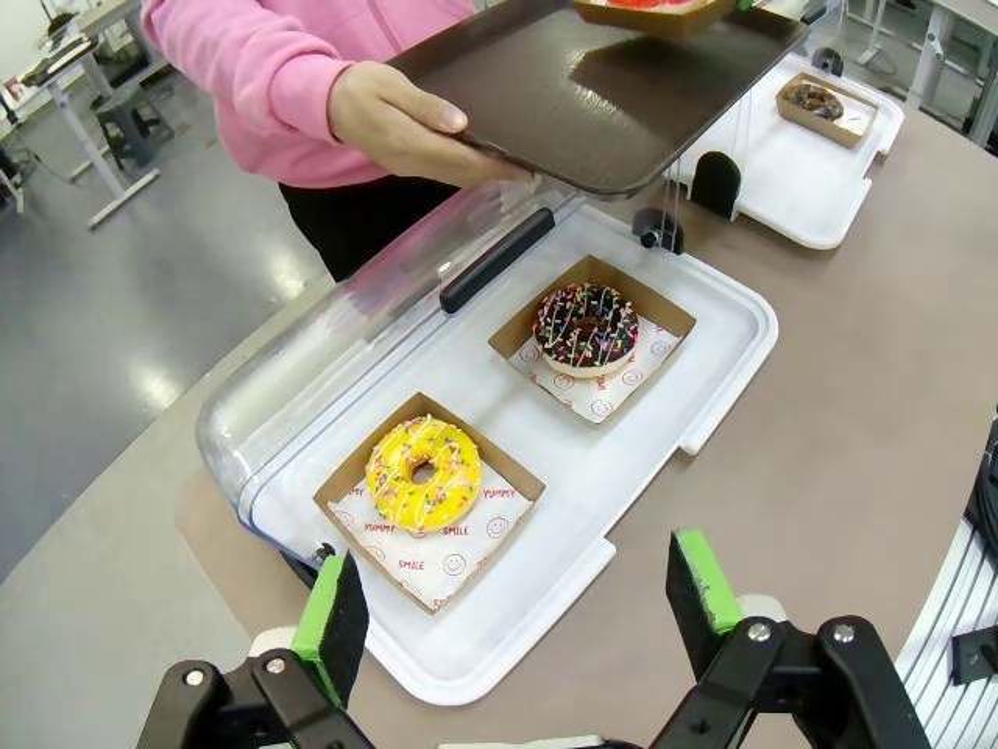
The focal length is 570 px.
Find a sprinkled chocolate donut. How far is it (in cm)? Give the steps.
Pixel: (587, 323)
Edge pixels: (534, 330), (637, 330)
Span in pixels = 637 - 534 = 103 px
Real span ≈ 9.0 cm
Depth = focal length × real span / span in pixels = 570 × 9.0 / 103 = 49.8 cm
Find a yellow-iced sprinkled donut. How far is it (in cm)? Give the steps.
Pixel: (431, 506)
Edge pixels: (374, 496), (475, 452)
Span in pixels = √((475 - 374)² + (496 - 452)²) = 110 px
Real span ≈ 8.8 cm
Depth = focal length × real span / span in pixels = 570 × 8.8 / 110 = 45.6 cm
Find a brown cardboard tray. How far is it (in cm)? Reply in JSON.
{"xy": [351, 472], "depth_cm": 45.3}
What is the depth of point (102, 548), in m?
1.39
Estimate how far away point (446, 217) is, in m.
0.37
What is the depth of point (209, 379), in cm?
169.6
